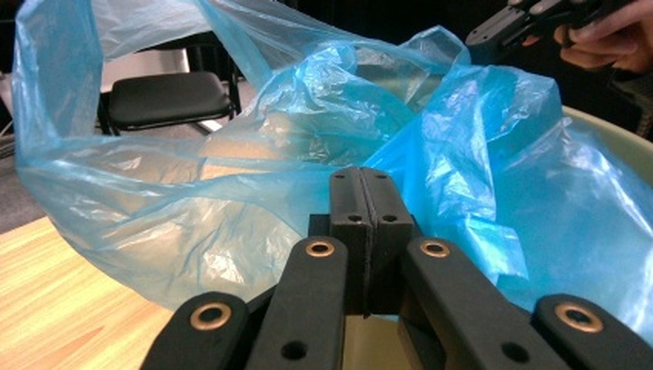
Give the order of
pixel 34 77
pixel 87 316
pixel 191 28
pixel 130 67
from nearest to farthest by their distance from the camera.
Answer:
pixel 34 77 < pixel 191 28 < pixel 87 316 < pixel 130 67

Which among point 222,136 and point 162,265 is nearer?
point 162,265

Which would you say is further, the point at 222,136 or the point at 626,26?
the point at 626,26

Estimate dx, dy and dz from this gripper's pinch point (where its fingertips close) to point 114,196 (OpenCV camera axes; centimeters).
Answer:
(-9.9, -0.3, 2.6)

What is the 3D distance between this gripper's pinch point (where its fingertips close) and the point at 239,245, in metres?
0.055

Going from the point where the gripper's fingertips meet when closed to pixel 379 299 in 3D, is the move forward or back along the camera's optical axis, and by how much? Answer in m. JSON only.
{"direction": "back", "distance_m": 0.031}

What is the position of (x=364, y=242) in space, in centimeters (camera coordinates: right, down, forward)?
(0.9, 1.4, 7.9)

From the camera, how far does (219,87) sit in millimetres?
1243

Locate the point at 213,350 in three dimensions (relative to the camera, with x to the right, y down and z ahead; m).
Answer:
(-0.017, 0.024, 0.049)

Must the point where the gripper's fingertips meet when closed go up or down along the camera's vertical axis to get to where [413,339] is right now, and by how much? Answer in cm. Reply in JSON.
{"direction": "down", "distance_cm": 2.6}

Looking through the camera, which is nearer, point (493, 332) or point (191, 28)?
point (493, 332)

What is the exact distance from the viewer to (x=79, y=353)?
0.905 feet

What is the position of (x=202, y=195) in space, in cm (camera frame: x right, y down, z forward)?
(-5.5, 0.4, 14.8)

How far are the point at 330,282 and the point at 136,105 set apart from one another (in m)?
1.222

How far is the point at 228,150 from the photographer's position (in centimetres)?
17.4

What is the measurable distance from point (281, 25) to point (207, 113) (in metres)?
0.976

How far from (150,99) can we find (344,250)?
1.245 meters

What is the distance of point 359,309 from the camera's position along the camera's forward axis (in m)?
0.083

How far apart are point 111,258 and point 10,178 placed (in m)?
1.859

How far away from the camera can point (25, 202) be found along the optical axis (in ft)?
4.378

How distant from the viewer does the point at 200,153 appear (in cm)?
17.0

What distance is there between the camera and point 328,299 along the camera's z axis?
58mm

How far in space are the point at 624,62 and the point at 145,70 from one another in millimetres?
1937

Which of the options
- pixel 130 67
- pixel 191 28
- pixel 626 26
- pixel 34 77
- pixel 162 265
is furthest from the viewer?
pixel 130 67

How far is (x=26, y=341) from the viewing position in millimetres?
283

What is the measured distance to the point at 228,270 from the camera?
0.133m

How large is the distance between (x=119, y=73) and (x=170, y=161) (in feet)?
5.976
